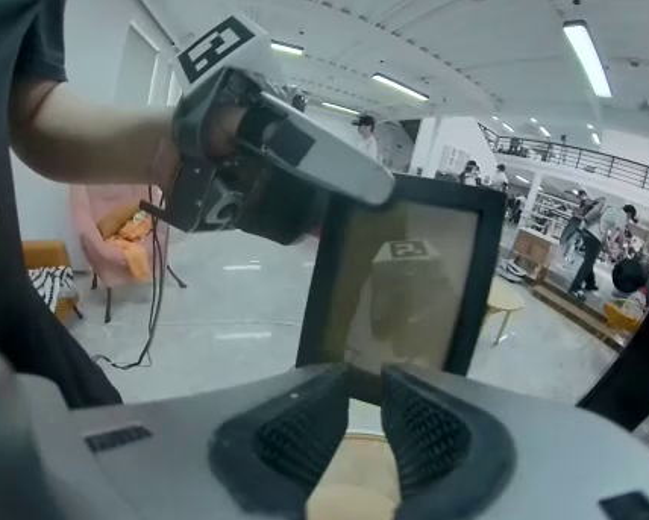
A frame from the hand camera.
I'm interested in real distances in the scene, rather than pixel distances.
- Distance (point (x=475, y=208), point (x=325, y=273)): 0.111 m.
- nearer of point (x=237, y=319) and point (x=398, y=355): Point (x=398, y=355).
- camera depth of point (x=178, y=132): 0.122 m.
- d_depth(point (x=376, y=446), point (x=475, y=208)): 0.366 m.
